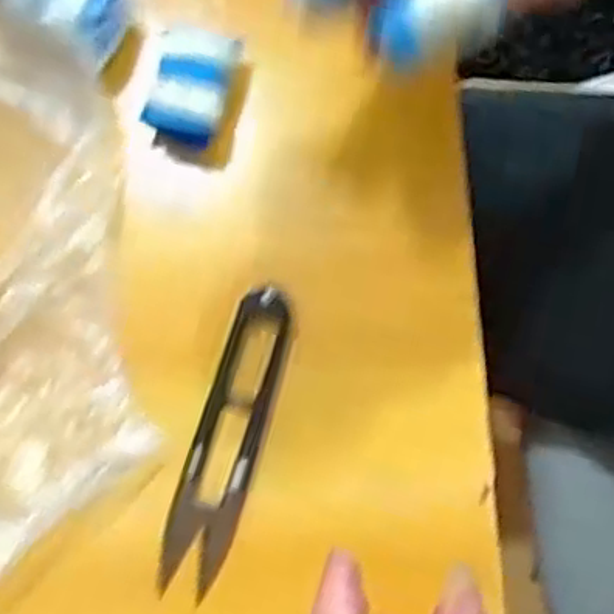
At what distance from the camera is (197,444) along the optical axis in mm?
295

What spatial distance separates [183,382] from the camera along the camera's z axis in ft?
0.975

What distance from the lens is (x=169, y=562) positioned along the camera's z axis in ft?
0.946

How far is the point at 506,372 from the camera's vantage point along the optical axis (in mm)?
415

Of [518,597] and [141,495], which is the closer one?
[141,495]

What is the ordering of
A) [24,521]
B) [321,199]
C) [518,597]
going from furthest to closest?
[518,597] > [321,199] > [24,521]

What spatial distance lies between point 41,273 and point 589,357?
0.249 meters

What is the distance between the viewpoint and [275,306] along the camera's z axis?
300 mm

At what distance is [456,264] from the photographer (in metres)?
0.310

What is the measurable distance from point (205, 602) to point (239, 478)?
41 millimetres

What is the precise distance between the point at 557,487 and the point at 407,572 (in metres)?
0.146

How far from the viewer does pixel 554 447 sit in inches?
16.25

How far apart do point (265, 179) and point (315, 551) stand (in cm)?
13.1

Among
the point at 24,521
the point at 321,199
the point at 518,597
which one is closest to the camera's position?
the point at 24,521

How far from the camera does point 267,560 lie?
290mm

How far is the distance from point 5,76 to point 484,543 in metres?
0.230

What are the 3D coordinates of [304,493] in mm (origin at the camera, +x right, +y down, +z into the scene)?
(-1, 63, 295)

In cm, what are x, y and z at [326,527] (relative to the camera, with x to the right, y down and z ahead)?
(0.7, 7.4, 29.4)

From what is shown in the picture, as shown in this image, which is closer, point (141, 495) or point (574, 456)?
point (141, 495)

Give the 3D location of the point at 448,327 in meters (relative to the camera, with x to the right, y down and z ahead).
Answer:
(0.050, 0.007, 0.304)

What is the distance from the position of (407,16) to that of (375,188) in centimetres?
8.5

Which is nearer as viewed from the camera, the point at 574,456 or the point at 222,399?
the point at 222,399

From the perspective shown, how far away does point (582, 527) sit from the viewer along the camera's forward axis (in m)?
0.406
